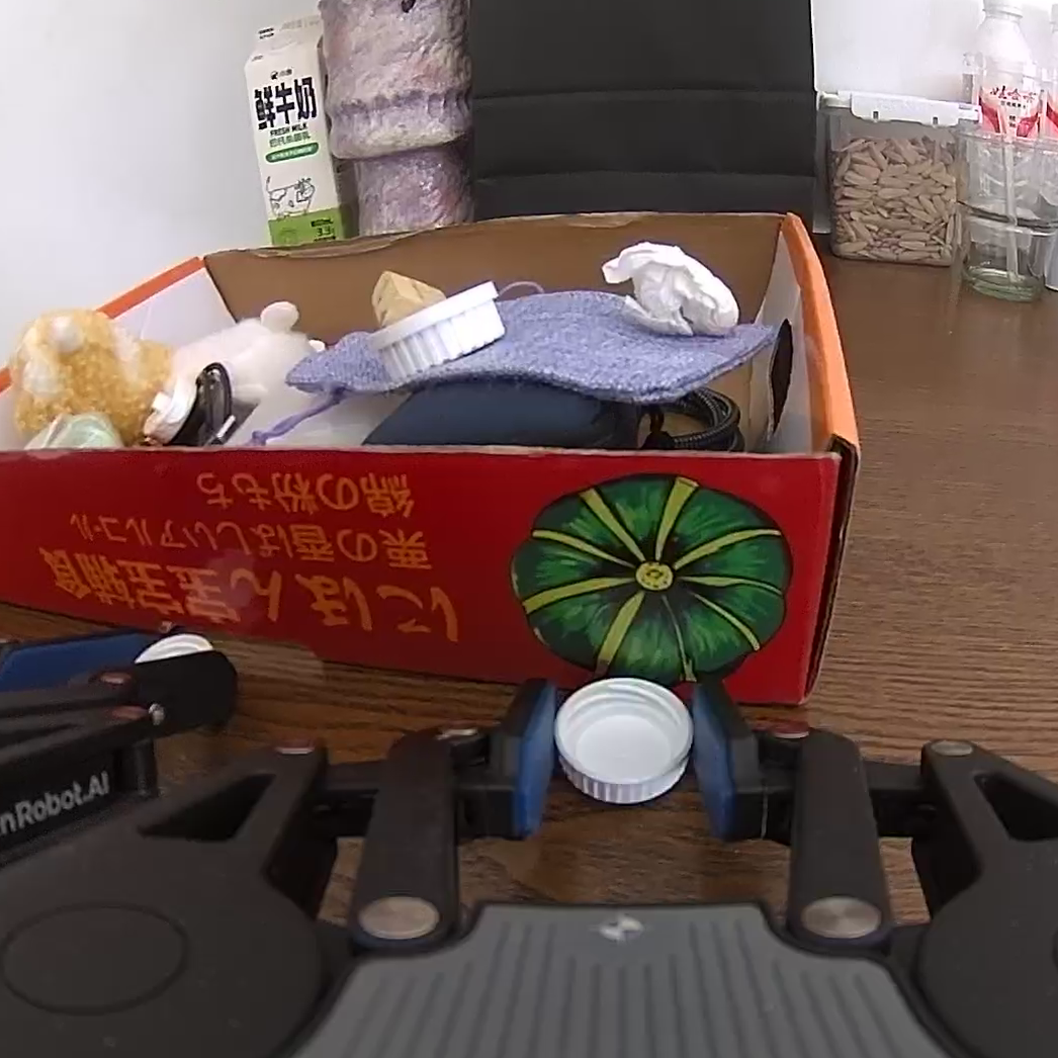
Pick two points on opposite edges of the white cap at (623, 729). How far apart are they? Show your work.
True span: about 2.2 cm
Opposite edges: (623, 678), (623, 803)
Span in the image = 803 - 678 = 125 px
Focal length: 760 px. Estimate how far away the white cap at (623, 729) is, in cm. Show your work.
Distance = focal length * true span / span in the image = 760 * 2.2 / 125 = 13.4 cm
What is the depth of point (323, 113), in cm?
55.0
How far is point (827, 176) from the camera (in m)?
0.50
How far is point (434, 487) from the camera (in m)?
0.15
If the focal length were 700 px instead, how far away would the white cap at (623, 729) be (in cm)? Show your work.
Distance = focal length * true span / span in the image = 700 * 2.2 / 125 = 12.3 cm
